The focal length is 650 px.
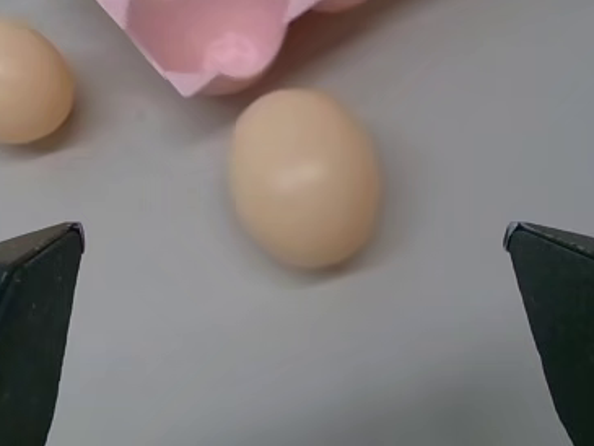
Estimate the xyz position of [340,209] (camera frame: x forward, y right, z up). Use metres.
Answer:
(0.156, 0.010, 0.003)

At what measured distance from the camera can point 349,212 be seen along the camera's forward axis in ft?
0.52

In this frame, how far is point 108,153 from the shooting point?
199mm

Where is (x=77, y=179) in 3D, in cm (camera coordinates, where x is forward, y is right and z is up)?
(19.5, -6.9, 1.4)

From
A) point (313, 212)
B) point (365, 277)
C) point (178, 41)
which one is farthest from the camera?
point (178, 41)

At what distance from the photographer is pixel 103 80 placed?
0.21m

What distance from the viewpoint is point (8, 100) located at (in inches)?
7.22

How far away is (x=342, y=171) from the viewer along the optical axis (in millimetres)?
157

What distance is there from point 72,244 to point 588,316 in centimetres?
7.2

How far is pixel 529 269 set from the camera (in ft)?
0.33

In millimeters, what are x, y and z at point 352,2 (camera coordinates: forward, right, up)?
(196, 16, 67)

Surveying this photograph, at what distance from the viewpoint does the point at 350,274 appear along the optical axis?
175mm

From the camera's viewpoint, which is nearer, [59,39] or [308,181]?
[308,181]

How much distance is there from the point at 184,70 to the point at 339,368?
10.2cm

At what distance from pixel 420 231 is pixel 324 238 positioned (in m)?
0.04

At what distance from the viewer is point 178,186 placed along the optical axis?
7.55 inches

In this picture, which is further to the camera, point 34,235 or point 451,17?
point 451,17

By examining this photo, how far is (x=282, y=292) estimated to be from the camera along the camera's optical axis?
0.17m

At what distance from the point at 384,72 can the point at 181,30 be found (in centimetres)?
6.6

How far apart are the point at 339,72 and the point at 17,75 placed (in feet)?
0.33

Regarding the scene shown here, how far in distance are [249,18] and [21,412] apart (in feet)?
0.52

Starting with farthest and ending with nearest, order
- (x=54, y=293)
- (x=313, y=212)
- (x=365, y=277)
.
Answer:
(x=365, y=277) → (x=313, y=212) → (x=54, y=293)

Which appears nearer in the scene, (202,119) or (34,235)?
(34,235)
